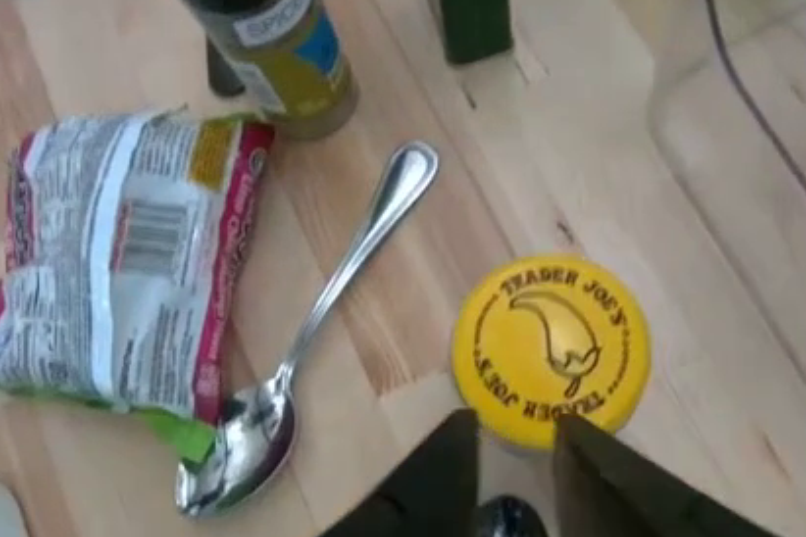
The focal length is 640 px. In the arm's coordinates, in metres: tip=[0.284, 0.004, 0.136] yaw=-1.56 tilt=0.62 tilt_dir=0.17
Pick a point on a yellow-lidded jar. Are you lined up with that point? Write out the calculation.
Yellow-lidded jar: at (552, 336)
Going straight down, the gripper lands at: (524, 456)
Offset right in the picture ≈ 0.007 m
Offset up in the picture ≈ 0.029 m
Picture right, in the arm's axes = (cos(yaw), sin(yaw)) = (cos(-1.56), sin(-1.56)) = (0.011, -1.000)
Picture up, in the arm's axes = (-sin(yaw), cos(yaw)) = (1.000, 0.011)
Move = offset right × picture right + offset up × picture up = 0.007 × (0.011, -1.000) + 0.029 × (1.000, 0.011) = (0.029, -0.007) m
Target = tip + move = (0.284, 0.004) + (0.029, -0.007) = (0.313, -0.003) m
Length of the move = √(0.029² + (-0.007)²) = 0.030 m
Lined up (within 0.02 m)? 0.030 ≥ 0.02, so no
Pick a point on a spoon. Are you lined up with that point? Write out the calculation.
Spoon: at (244, 463)
Going straight down, the gripper lands at: (524, 456)
Offset right in the picture ≈ -0.108 m
Offset up in the picture ≈ 0.001 m
Picture right, in the arm's axes = (cos(yaw), sin(yaw)) = (cos(-1.56), sin(-1.56)) = (0.011, -1.000)
Picture up, in the arm's axes = (-sin(yaw), cos(yaw)) = (1.000, 0.011)
Move = offset right × picture right + offset up × picture up = -0.108 × (0.011, -1.000) + 0.001 × (1.000, 0.011) = (0.000, 0.108) m
Target = tip + move = (0.284, 0.004) + (0.000, 0.108) = (0.284, 0.112) m
Length of the move = √(0.000² + 0.108²) = 0.108 m
Lined up (within 0.02 m)? 0.108 ≥ 0.02, so no
